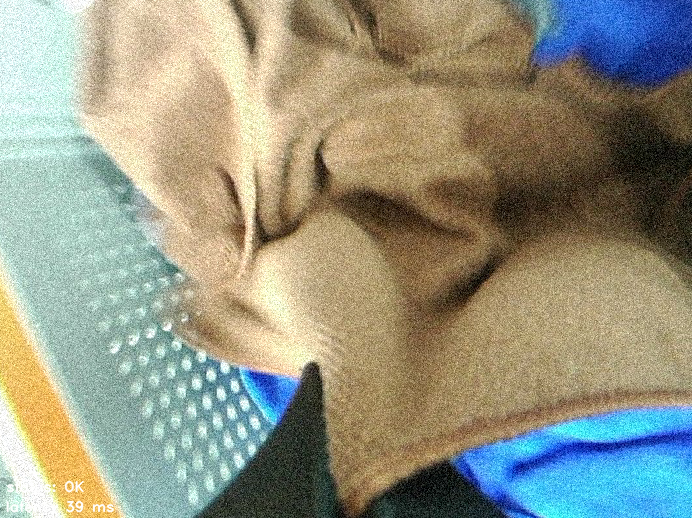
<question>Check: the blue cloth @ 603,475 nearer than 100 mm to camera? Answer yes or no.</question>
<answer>No.</answer>
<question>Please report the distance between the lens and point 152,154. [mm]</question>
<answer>266</answer>
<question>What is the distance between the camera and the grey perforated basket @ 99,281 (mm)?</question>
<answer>295</answer>
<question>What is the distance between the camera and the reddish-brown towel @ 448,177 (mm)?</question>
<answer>254</answer>
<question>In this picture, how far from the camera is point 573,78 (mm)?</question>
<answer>245</answer>
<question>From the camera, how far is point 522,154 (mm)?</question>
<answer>252</answer>
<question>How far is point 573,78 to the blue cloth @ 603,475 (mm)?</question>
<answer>156</answer>
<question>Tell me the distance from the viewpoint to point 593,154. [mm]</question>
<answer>249</answer>
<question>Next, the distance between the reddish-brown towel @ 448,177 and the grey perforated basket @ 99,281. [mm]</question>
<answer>165</answer>
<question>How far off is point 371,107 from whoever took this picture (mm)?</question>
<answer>257</answer>
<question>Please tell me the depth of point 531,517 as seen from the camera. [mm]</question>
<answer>278</answer>
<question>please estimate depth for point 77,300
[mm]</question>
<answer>283</answer>
